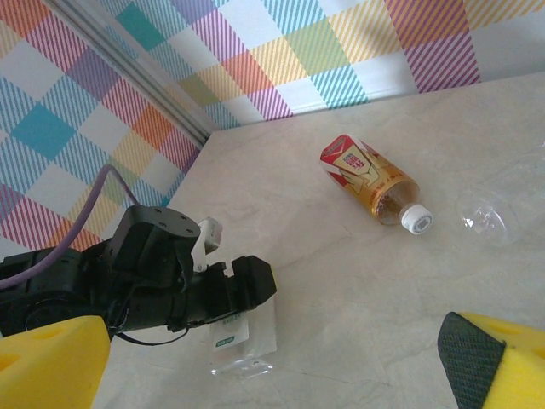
### Any idea how wide the bottle at (387, 192) is (centimetres)?
5.9 centimeters

